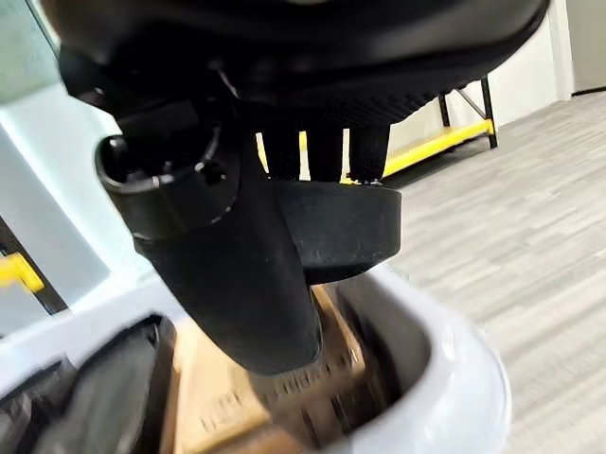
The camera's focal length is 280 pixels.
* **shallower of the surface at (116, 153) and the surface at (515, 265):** surface at (116, 153)
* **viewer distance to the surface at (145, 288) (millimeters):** 438
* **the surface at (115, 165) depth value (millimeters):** 62
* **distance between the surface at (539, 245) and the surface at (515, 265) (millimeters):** 130
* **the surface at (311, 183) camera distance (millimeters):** 75
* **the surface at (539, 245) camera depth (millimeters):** 923
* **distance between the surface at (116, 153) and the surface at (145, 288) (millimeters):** 436
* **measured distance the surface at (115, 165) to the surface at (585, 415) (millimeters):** 722
